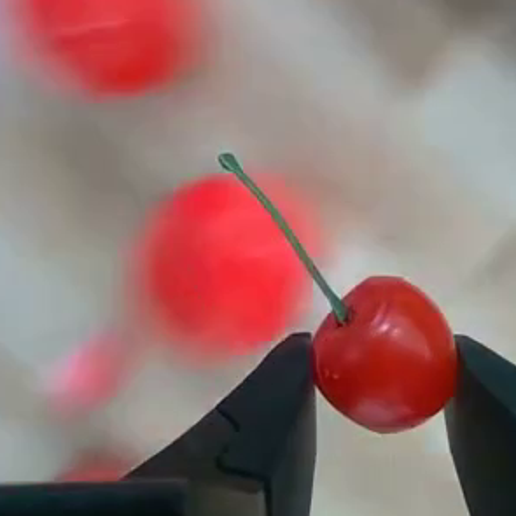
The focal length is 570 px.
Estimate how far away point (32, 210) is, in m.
0.21
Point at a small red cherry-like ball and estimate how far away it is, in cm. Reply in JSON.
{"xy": [385, 354], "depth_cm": 9.2}
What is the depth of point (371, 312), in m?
0.10
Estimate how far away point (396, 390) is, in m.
0.09
